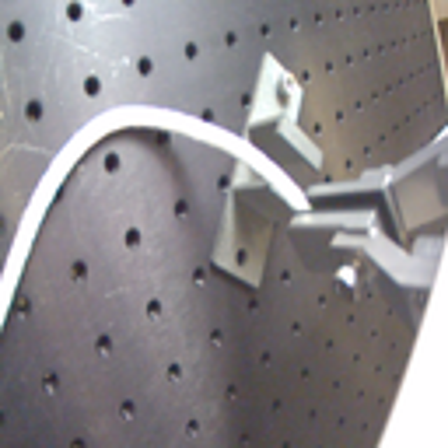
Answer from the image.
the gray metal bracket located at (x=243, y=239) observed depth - 179 mm.
